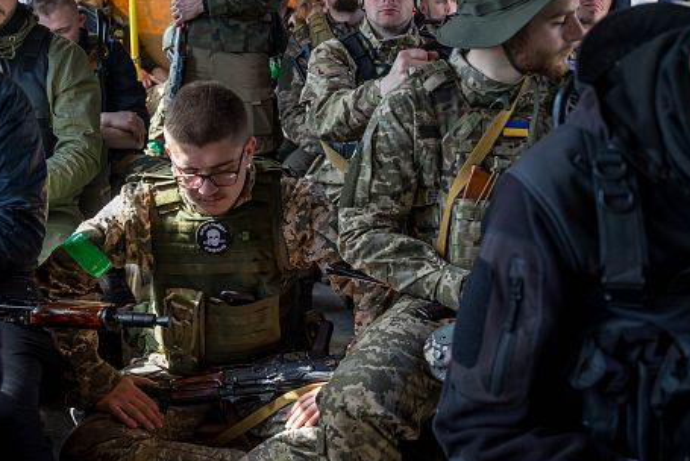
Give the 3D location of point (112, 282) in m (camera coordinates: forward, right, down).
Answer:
(2.79, -0.74, 0.16)

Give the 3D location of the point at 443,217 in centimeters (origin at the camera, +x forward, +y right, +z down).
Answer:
(248, 28, -4)

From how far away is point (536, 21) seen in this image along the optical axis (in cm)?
238

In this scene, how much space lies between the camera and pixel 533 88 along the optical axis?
97.2 inches

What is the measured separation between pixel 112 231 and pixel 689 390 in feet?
5.78

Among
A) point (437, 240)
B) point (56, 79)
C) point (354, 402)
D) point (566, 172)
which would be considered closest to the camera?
point (566, 172)

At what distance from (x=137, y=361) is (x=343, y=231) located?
0.77m

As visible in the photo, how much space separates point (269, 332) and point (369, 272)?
415 millimetres

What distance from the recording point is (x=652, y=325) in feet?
4.11

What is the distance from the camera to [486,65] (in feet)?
8.14

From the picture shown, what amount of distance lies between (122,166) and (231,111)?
6.94 feet

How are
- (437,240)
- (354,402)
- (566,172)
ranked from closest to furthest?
(566,172)
(354,402)
(437,240)

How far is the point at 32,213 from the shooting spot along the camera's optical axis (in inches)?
100

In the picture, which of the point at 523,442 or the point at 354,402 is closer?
the point at 523,442

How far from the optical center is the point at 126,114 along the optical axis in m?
4.46

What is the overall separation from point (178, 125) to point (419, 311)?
2.80ft

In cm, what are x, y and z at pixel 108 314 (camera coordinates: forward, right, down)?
(222, -60, 21)

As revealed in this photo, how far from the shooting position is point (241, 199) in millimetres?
2649

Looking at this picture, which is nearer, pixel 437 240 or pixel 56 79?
pixel 437 240

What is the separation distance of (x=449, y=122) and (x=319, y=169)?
1.71 m

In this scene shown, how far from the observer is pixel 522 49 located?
2.43 meters

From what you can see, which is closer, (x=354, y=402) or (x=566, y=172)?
(x=566, y=172)

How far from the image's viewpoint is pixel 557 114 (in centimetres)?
174
